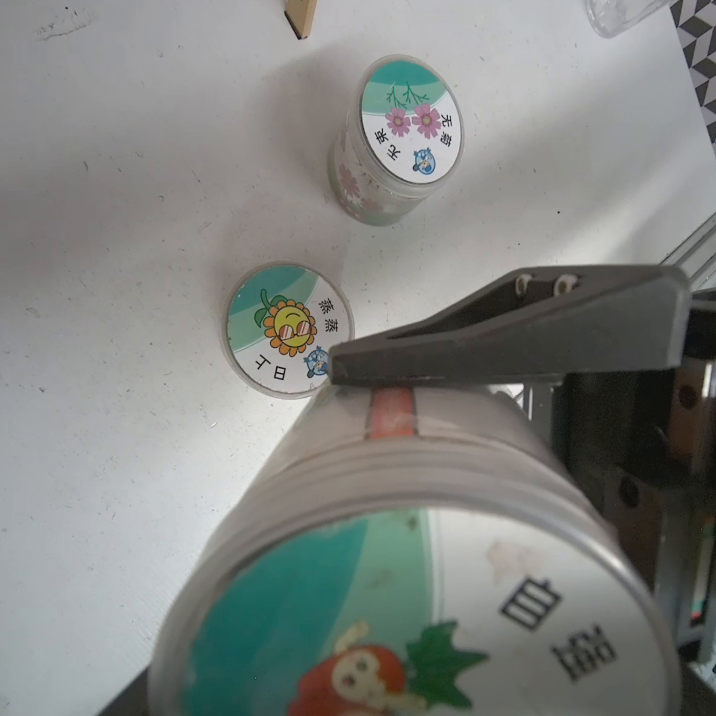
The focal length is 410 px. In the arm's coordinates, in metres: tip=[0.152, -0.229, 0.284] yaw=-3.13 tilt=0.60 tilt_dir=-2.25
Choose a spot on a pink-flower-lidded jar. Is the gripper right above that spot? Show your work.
Pink-flower-lidded jar: at (396, 151)
Going straight down, the gripper lands at: (266, 437)
Offset right in the picture ≈ 0.080 m
Offset up in the picture ≈ 0.194 m
Picture right, in the arm's axes = (cos(yaw), sin(yaw)) = (cos(-3.13), sin(-3.13)) = (-1.000, -0.012)
Picture up, in the arm's axes = (-sin(yaw), cos(yaw)) = (0.012, -1.000)
Move = offset right × picture right + offset up × picture up = 0.080 × (-1.000, -0.012) + 0.194 × (0.012, -1.000) = (-0.078, -0.195) m
Target = tip + move = (0.152, -0.229) + (-0.078, -0.195) = (0.074, -0.424) m
Distance to move = √((-0.078)² + (-0.195)²) = 0.210 m
Lined up (within 0.02 m)? 0.210 ≥ 0.02, so no
